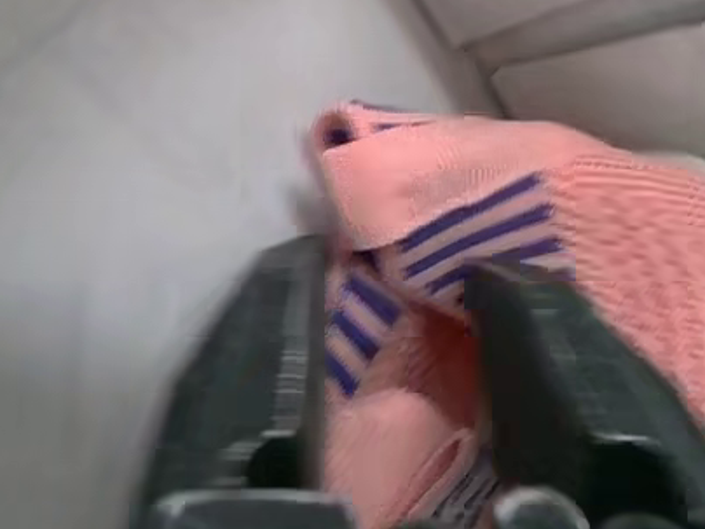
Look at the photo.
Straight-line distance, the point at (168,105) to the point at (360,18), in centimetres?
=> Close to 4.4 centimetres.
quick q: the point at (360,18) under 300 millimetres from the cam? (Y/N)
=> Y
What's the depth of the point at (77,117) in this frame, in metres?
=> The depth is 0.096 metres.
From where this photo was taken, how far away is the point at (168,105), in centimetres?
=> 10.5 centimetres or so.
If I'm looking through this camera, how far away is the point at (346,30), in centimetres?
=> I'd estimate 12.7 centimetres.
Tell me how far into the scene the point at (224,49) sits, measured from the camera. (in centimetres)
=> 11.2 centimetres from the camera.
